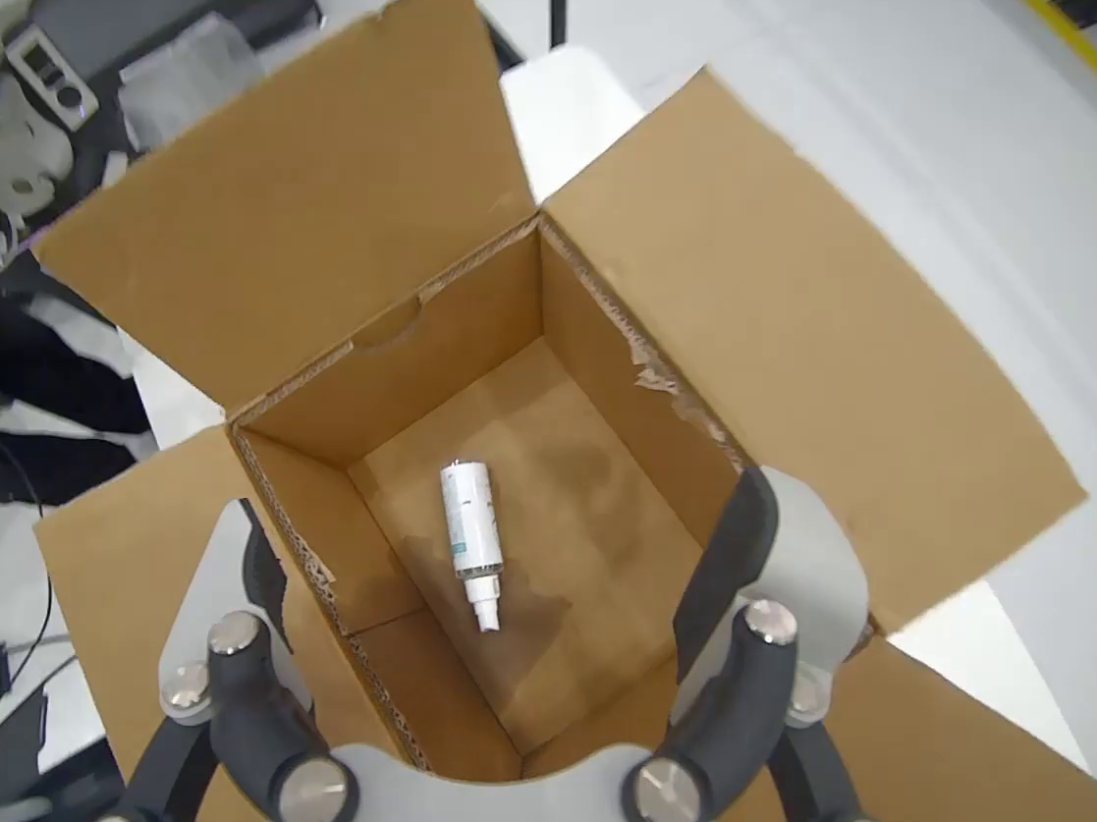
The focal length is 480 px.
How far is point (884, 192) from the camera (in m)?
1.097
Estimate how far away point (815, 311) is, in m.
0.237
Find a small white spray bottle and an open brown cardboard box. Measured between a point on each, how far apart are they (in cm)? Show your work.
Small white spray bottle: at (467, 525), depth ≈ 37.2 cm
Open brown cardboard box: at (782, 324), depth ≈ 24.2 cm
Offset in the image plane ≈ 21.7 cm
Depth offset = 37.2 − 24.2 = 13.0 cm
Distance = √(offset in the image plane² + depth offset²) = √(21.7² + 13.0²) = 25.3 cm
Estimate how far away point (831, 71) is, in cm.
116.9
